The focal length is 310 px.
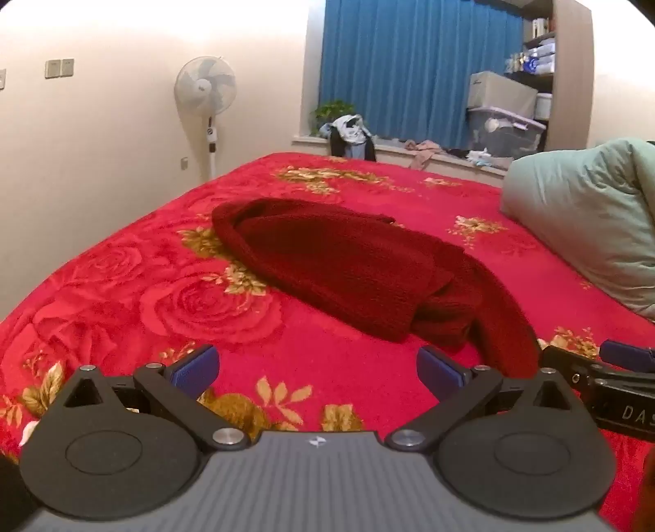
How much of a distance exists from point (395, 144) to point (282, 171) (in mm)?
1422

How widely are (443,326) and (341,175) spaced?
0.96 meters

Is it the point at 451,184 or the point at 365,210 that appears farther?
the point at 451,184

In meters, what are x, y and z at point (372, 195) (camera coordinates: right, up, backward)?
(0.176, 0.264, -0.988)

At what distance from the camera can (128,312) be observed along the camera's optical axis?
37.3 centimetres

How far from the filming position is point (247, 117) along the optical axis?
1966mm

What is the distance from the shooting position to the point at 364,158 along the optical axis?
2004mm

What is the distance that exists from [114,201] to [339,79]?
6.949ft

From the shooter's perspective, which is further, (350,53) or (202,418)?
(350,53)

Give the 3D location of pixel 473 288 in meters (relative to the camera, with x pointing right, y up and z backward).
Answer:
(0.255, -0.023, -0.461)

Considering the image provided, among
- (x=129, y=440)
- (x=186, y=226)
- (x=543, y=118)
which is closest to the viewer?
(x=129, y=440)

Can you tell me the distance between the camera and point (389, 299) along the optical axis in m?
0.40

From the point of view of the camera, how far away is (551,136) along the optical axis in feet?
5.39

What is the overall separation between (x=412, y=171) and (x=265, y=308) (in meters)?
1.37

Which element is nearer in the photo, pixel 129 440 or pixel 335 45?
pixel 129 440

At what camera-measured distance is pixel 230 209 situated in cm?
58.3

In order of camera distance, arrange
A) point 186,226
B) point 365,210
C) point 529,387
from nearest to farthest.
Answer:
point 529,387
point 186,226
point 365,210

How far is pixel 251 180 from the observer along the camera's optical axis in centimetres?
104.6

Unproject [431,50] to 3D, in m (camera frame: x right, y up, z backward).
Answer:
(0.990, 1.982, -2.032)

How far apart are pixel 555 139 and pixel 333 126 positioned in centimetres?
172.4

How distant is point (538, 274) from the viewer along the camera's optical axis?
61.0 centimetres

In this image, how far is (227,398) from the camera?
282mm

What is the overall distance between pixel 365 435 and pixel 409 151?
2.21m
